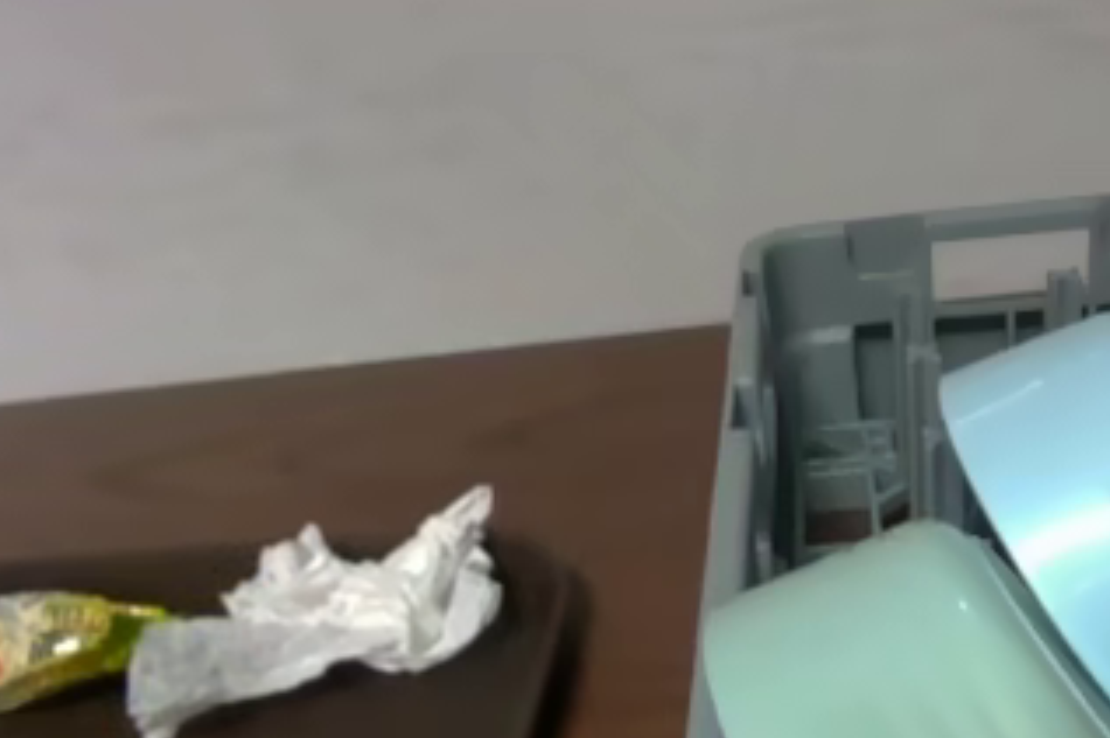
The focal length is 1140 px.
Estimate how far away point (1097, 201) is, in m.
0.42
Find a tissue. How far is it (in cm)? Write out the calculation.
Location: (323, 610)
Edge pixels: (130, 665), (487, 562)
Span in pixels = √((487 - 130)² + (665 - 562)²) = 372 px
True span ≈ 11.7 cm
Depth = focal length × true span / span in pixels = 1140 × 11.7 / 372 = 35.9 cm
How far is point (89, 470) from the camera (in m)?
0.56
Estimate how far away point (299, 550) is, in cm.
40.4
